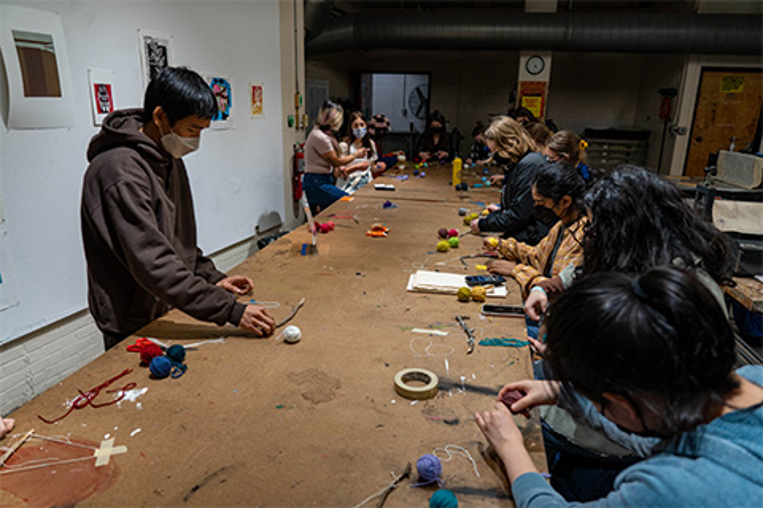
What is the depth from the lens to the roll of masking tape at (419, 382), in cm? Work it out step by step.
Opposite edges: (393, 384), (438, 384)
Actual size parallel to the image plane ~ 13.3 cm
Apparent size = 438 - 393 = 45 px
Focal length ~ 490 px
Depth = focal length * actual size / apparent size = 490 * 13.3 / 45 = 144.8 cm
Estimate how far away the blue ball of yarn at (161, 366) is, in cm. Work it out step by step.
Opposite edges: (160, 355), (160, 379)
Actual size parallel to the image plane ~ 7.2 cm
Apparent size = 379 - 355 = 24 px
Depth = focal length * actual size / apparent size = 490 * 7.2 / 24 = 147.0 cm
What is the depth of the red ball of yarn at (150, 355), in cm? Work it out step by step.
Opposite edges: (139, 354), (163, 354)
Actual size parallel to the image plane ~ 7.3 cm
Apparent size = 163 - 139 = 24 px
Depth = focal length * actual size / apparent size = 490 * 7.3 / 24 = 149.0 cm
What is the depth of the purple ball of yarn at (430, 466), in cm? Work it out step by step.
Opposite edges: (429, 453), (429, 484)
Actual size parallel to the image plane ~ 6.8 cm
Apparent size = 484 - 453 = 31 px
Depth = focal length * actual size / apparent size = 490 * 6.8 / 31 = 107.5 cm
